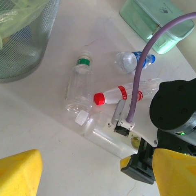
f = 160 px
How far would my fingertips travel in a straight line to get to the red-capped bottle at <125, 93>, in centimeters?
Answer:
32.3
